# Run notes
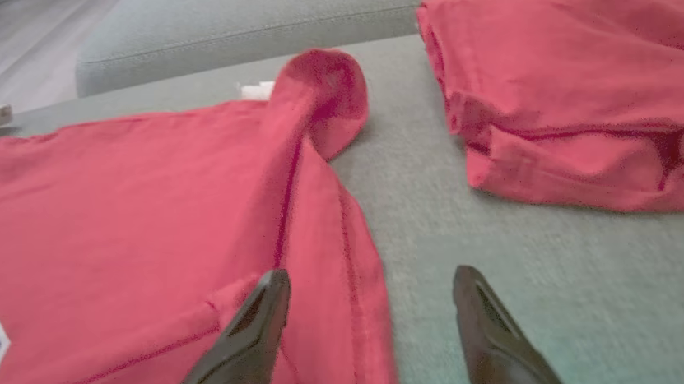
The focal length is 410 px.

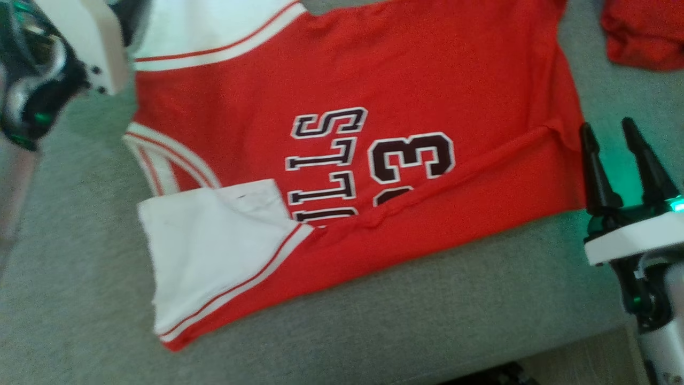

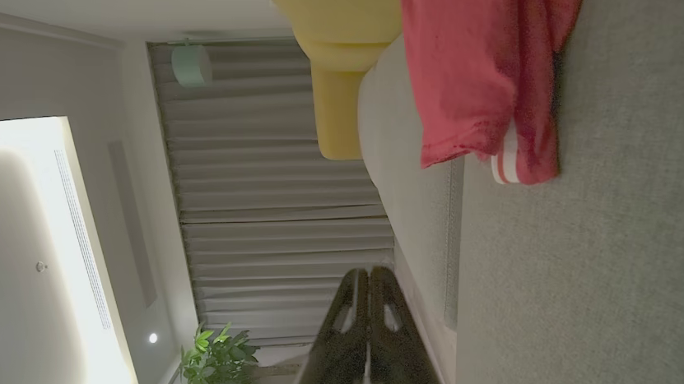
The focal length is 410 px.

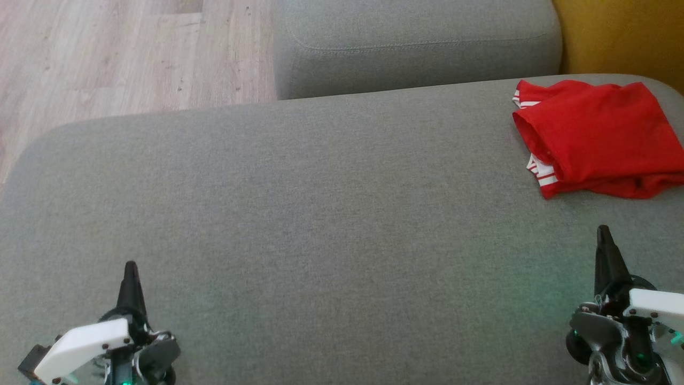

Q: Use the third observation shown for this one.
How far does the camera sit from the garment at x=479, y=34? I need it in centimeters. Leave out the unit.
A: 20.5
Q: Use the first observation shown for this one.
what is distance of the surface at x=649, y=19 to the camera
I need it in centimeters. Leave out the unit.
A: 19.6
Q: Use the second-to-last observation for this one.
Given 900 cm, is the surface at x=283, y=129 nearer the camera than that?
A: yes
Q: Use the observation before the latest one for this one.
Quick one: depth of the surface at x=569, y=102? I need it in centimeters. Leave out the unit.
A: 19.2
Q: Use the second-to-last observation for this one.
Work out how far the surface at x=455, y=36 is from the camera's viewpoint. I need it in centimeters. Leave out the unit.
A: 22.2
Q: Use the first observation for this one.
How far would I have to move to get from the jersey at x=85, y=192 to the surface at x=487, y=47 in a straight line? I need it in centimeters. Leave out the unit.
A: 20.1
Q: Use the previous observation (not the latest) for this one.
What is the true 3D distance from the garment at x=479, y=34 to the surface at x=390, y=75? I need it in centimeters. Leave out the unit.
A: 91.5
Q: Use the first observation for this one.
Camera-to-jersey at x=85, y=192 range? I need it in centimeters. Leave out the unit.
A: 20.5
